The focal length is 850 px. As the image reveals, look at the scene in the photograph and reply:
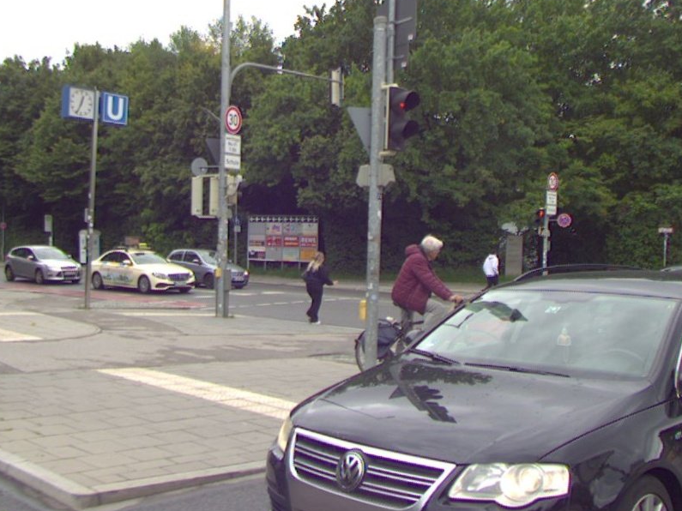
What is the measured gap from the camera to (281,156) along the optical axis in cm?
3799

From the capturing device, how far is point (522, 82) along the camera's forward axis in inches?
1487

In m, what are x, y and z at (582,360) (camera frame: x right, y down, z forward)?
(1.54, 0.66, 5.74)

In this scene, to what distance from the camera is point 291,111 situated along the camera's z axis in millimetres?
39408

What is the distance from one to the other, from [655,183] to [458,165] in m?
9.03

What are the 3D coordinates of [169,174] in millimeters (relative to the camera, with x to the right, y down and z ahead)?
(-9285, -4205, 45100)

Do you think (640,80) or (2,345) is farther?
(640,80)

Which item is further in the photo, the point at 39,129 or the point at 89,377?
the point at 39,129

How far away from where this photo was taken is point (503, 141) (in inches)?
1520

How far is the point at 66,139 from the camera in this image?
5080cm

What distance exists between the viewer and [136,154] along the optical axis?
47.7 meters

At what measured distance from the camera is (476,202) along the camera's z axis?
37403mm

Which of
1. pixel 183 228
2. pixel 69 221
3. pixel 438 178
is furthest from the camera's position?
pixel 69 221

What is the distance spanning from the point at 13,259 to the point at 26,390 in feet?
91.4

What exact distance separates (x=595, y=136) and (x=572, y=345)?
37.5m

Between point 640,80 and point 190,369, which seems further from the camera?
point 640,80

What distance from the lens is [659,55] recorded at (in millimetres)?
41804

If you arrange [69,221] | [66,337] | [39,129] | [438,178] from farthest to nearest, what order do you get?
[69,221] → [39,129] → [438,178] → [66,337]

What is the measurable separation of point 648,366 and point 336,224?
35302mm

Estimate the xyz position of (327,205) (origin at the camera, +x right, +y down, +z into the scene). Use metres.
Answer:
(-0.68, -2.14, 37.61)

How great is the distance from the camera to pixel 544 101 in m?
39.7

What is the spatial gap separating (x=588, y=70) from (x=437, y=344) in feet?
147

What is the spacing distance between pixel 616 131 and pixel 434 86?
9.51 metres
